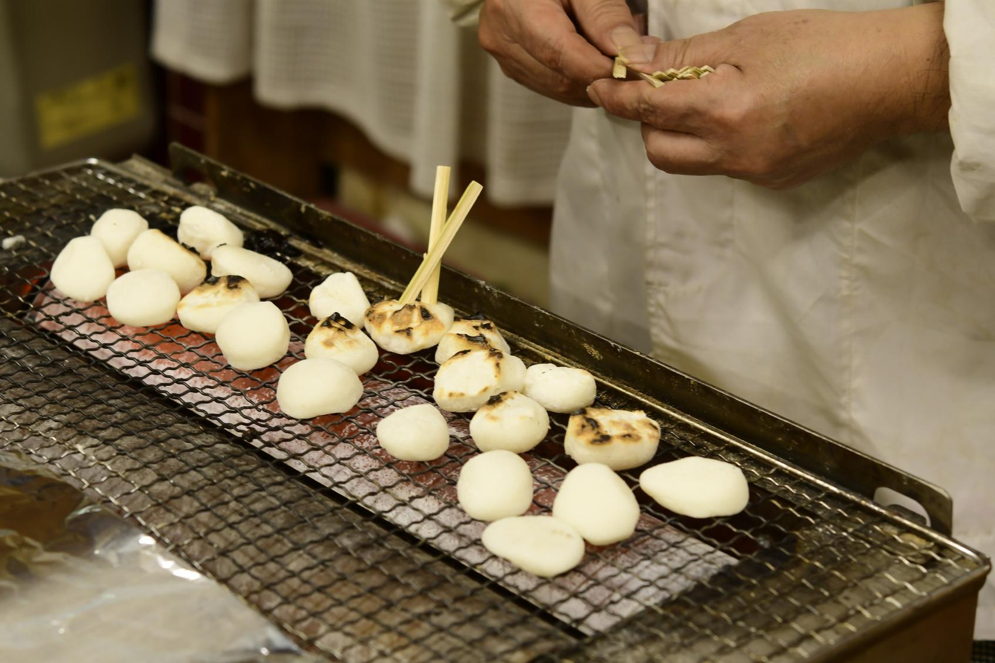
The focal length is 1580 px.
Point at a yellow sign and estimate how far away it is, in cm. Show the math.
Position in the image: (87, 107)
Opposite edges: (38, 128), (137, 84)
Size in the image = √((137 - 38)² + (128 - 84)²) = 108 px
Physical size ≈ 8.7 cm
Depth = focal length × physical size / size in the image = 1580 × 8.7 / 108 = 127.3 cm
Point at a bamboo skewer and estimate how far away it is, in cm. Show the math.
Position in the image: (437, 230)
Opposite edges: (430, 303), (443, 166)
Size in the image = √((443 - 430)² + (303 - 166)²) = 138 px
Physical size ≈ 5.6 cm
Depth = focal length × physical size / size in the image = 1580 × 5.6 / 138 = 64.1 cm
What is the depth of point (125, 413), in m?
0.580
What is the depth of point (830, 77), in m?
0.591
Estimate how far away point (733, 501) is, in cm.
54.0
